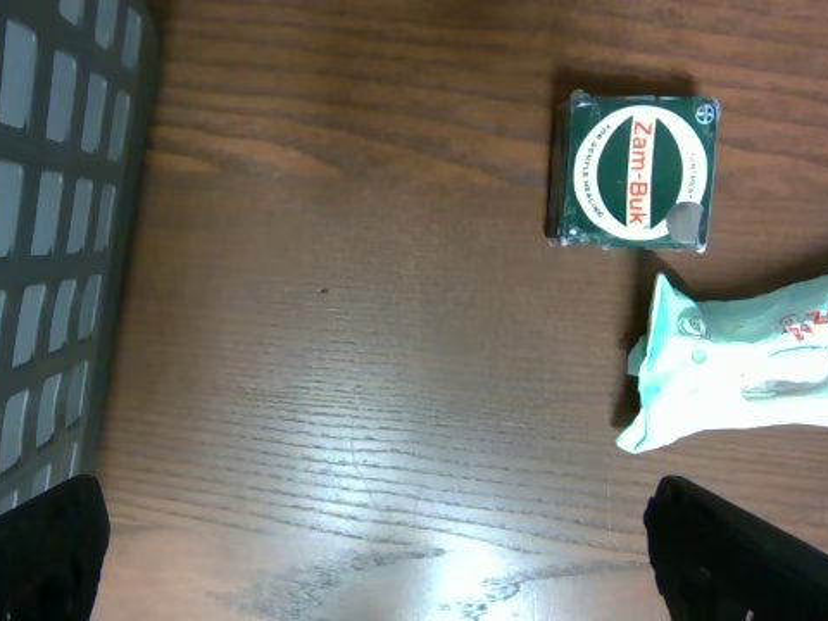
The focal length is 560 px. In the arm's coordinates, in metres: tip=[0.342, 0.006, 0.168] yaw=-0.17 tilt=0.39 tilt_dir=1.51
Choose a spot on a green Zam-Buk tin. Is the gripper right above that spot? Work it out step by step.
Green Zam-Buk tin: at (633, 152)
Spot straight below the gripper: (386, 355)
Offset right in the picture ~ 0.103 m
Offset up in the picture ~ 0.091 m
Picture right, in the arm's axes = (cos(yaw), sin(yaw)) = (cos(-0.17), sin(-0.17)) = (0.986, -0.169)
Picture up, in the arm's axes = (-sin(yaw), cos(yaw)) = (0.169, 0.986)
Move = offset right * picture right + offset up * picture up = 0.103 * (0.986, -0.169) + 0.091 * (0.169, 0.986) = (0.117, 0.072) m
New position = tip + move = (0.342, 0.006) + (0.117, 0.072) = (0.459, 0.078) m
Length of the move = sqrt(0.117**2 + 0.072**2) = 0.137 m
Lined up (within 0.02 m)? 0.137 >= 0.02, so no
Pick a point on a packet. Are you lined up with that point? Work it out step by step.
Packet: at (790, 356)
Spot straight below the gripper: (386, 355)
Offset right in the picture ~ 0.166 m
Offset up in the picture ~ 0.007 m
Picture right, in the arm's axes = (cos(yaw), sin(yaw)) = (cos(-0.17), sin(-0.17)) = (0.986, -0.169)
Picture up, in the arm's axes = (-sin(yaw), cos(yaw)) = (0.169, 0.986)
Move = offset right * picture right + offset up * picture up = 0.166 * (0.986, -0.169) + 0.007 * (0.169, 0.986) = (0.165, -0.021) m
New position = tip + move = (0.342, 0.006) + (0.165, -0.021) = (0.507, -0.015) m
Length of the move = sqrt(0.165**2 + (-0.021)**2) = 0.166 m
Lined up (within 0.02 m)? 0.166 >= 0.02, so no
